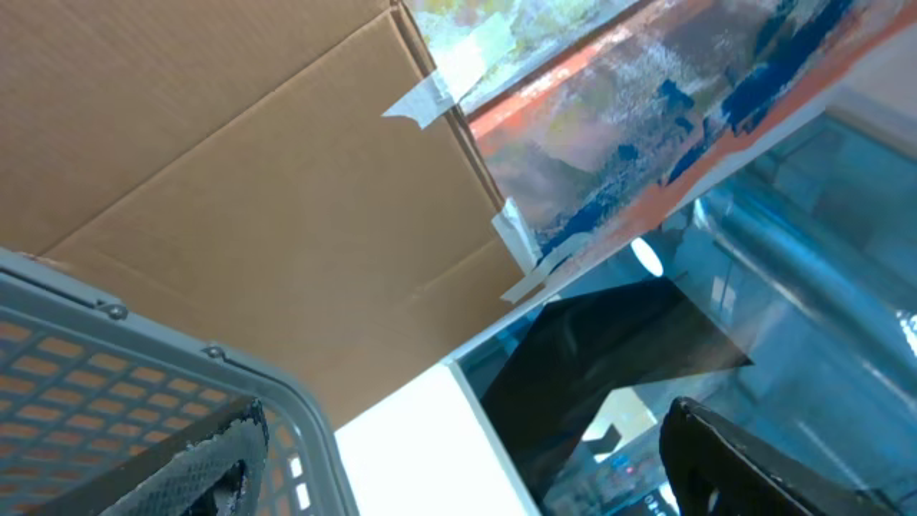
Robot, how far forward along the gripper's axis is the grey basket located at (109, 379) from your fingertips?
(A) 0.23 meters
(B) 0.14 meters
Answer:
(A)
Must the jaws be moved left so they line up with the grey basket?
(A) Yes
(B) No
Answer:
(A)
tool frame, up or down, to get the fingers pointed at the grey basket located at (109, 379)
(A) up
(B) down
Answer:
(B)
